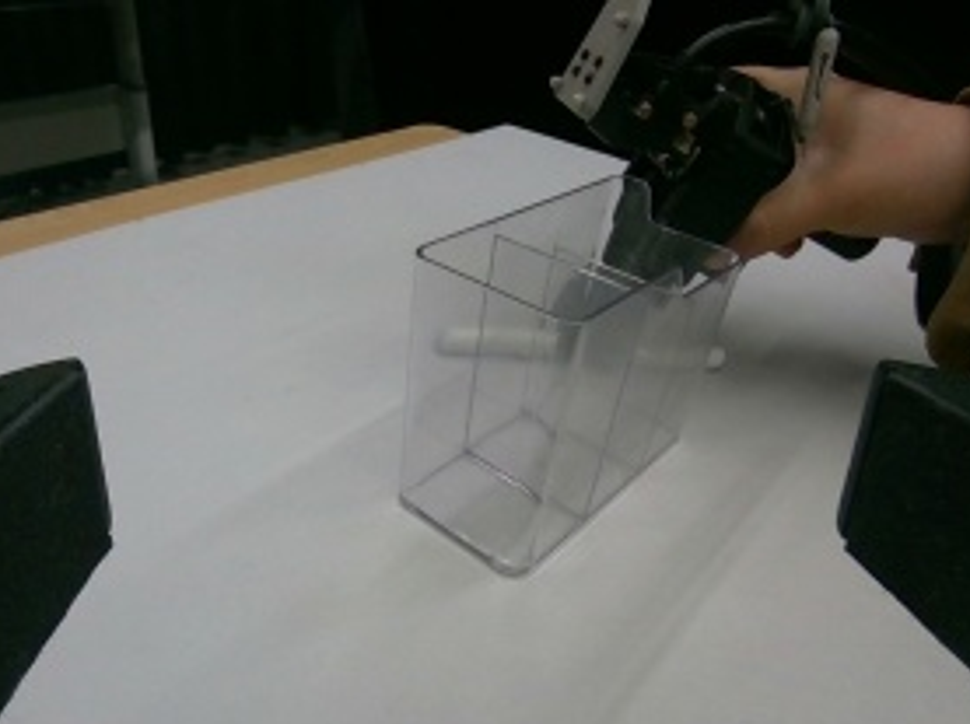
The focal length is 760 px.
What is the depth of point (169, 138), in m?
2.479
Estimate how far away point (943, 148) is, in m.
0.306
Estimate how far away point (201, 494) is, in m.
0.291
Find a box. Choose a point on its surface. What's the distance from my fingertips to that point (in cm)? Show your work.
Where the fingertips would meet: pixel (484, 433), depth ≈ 11.2 cm
Box: pixel (569, 295), depth ≈ 27.0 cm
Ahead = object depth − fingertip depth = 27.0 − 11.2 = 15.8 cm
Right of the fingertips ≈ 4.4 cm
Down from the fingertips ≈ -4.6 cm
Straight-line distance = √(ahead² + right² + down²) = √(15.8² + 4.4² + (-4.6)²) = 17.0 cm
